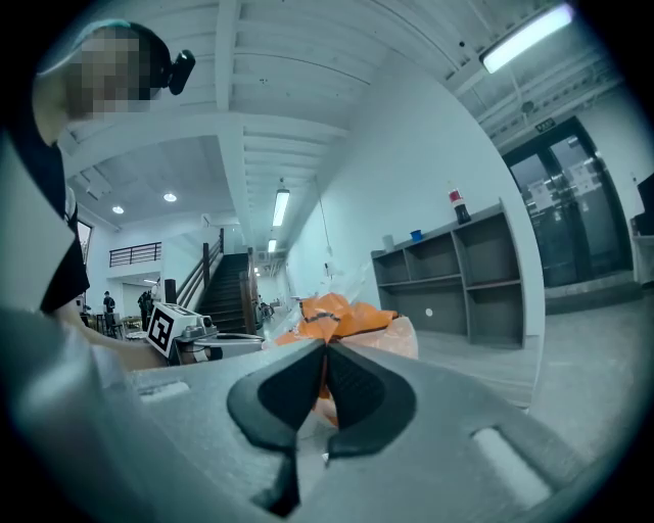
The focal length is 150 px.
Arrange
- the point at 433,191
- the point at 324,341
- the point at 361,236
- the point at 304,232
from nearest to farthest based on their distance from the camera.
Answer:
the point at 324,341, the point at 433,191, the point at 361,236, the point at 304,232

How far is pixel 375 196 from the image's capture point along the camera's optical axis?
4.053 ft

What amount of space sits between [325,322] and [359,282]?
0.162 feet

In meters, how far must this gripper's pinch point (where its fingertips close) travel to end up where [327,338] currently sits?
0.007

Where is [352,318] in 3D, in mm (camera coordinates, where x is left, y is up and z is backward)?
(-18, -44, -116)

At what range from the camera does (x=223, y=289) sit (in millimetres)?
3380

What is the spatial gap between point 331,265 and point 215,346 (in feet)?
5.696

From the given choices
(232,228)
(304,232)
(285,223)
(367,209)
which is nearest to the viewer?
(367,209)

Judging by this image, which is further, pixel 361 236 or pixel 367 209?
pixel 361 236

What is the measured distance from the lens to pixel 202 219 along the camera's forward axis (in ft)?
9.943

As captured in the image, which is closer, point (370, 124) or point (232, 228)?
point (370, 124)

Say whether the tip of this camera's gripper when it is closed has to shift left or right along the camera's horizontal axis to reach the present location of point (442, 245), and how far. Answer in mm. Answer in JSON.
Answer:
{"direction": "right", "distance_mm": 656}

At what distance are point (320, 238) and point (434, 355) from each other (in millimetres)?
2122

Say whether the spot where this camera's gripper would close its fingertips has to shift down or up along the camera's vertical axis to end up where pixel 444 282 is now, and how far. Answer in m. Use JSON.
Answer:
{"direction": "down", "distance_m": 0.063}

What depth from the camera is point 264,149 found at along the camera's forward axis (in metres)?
1.654

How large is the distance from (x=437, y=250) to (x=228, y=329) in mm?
3328

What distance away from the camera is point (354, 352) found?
0.086m

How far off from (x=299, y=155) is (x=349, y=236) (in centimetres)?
139.1

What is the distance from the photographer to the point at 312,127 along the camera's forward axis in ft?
4.337

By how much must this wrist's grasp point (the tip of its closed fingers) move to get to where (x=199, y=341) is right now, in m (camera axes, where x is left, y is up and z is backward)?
(0.173, -0.058, -0.058)

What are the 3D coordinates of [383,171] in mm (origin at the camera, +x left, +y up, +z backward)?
(-444, 737, -1102)

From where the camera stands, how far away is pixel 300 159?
1.979 m

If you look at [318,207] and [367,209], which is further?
[318,207]

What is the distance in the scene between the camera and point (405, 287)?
103.5 centimetres

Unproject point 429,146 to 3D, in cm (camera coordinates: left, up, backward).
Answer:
(-61.8, 70.9, -71.2)

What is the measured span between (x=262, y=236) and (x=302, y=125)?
10.978ft

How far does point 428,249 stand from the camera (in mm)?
849
